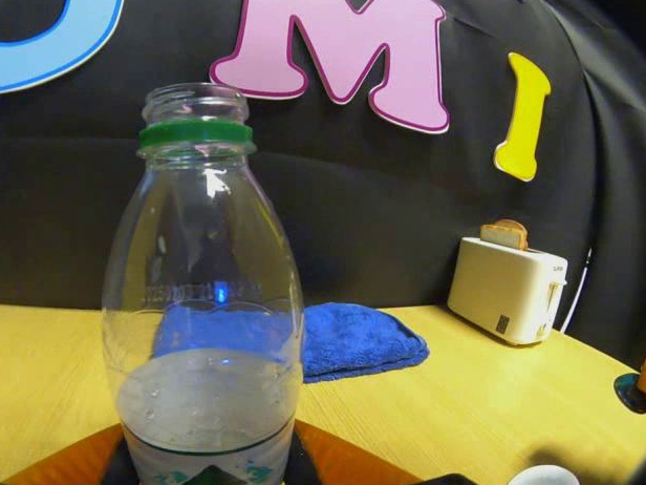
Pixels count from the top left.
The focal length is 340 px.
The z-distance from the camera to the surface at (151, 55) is 0.296 metres.
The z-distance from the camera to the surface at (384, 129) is 0.445 metres.
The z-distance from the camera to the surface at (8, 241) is 0.293 metres.
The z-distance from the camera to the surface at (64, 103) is 0.270 metres.
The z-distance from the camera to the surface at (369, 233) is 0.487 metres.
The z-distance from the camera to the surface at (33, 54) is 0.225 metres.
